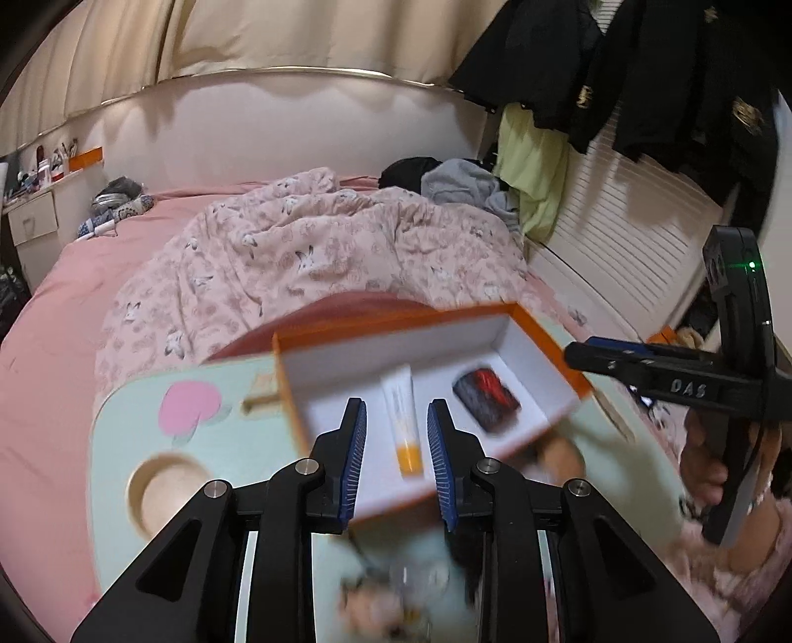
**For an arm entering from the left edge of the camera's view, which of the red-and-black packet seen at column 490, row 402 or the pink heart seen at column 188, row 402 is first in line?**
the pink heart

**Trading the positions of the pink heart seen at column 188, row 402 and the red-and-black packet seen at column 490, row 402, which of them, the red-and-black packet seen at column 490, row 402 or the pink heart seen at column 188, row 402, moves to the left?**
the red-and-black packet

